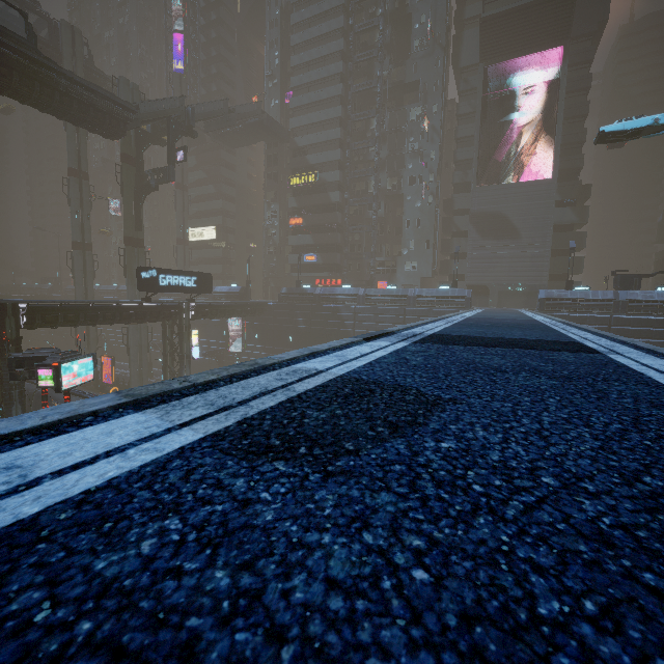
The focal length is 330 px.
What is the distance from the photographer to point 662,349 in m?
5.57

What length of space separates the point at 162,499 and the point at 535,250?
47562 mm

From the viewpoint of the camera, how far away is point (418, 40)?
45.7 m

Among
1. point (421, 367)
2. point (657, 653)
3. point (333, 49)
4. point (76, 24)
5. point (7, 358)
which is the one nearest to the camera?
point (657, 653)

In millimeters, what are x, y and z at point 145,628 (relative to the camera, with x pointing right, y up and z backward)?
(-413, -657, -736)

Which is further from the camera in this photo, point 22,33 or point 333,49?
point 333,49

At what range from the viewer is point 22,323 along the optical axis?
74.2 ft

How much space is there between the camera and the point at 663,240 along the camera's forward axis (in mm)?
56281

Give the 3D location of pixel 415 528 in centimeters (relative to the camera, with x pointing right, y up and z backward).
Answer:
(27, -64, -108)

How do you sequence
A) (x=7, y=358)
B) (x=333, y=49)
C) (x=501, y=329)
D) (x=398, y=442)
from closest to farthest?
(x=398, y=442)
(x=501, y=329)
(x=7, y=358)
(x=333, y=49)

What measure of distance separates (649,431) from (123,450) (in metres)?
2.89

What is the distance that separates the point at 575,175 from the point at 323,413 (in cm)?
5247

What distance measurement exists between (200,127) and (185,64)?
16.7 meters

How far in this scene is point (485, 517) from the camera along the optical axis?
1.14 metres

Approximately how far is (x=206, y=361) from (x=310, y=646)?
178 feet

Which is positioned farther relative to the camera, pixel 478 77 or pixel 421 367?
pixel 478 77

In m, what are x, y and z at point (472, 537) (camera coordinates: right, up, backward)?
(0.44, -0.65, -1.04)

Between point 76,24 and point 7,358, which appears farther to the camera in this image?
point 76,24

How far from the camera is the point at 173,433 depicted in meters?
1.77

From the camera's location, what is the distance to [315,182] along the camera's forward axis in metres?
50.8

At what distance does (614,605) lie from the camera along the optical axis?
32.3 inches

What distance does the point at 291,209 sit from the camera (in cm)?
5691

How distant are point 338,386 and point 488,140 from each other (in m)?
70.3
